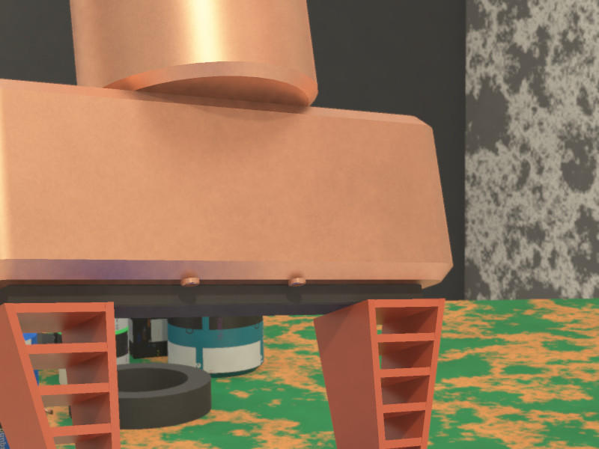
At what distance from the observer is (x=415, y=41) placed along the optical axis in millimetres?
4657

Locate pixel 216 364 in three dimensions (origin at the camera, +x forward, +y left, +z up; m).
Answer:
(1.105, 0.071, -0.119)

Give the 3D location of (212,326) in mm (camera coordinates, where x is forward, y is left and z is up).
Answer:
(1100, 74, -87)

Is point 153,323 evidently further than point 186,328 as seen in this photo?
Yes

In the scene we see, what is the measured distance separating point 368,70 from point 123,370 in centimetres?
360.2

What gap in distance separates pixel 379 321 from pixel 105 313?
0.346 ft

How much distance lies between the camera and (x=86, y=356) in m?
0.329

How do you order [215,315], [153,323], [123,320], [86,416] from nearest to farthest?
1. [86,416]
2. [215,315]
3. [123,320]
4. [153,323]

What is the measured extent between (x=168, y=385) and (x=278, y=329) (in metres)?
0.271

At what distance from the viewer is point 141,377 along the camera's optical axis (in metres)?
1.052

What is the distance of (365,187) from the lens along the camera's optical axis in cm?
37.8

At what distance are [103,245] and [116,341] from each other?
77.2 centimetres

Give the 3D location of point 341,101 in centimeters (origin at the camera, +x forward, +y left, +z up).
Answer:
(452.5, -14.8, 43.0)

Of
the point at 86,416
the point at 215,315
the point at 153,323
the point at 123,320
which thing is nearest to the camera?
the point at 86,416

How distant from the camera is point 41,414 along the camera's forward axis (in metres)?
0.312

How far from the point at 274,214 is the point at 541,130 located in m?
4.194

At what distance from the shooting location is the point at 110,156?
334 mm

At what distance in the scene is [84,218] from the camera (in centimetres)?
32.5

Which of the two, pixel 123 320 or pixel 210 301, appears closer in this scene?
pixel 210 301

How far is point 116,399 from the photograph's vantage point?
12.75 inches

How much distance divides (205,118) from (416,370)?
96mm

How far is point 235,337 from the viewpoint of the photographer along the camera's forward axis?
3.630 ft

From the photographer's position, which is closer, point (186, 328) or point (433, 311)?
point (433, 311)
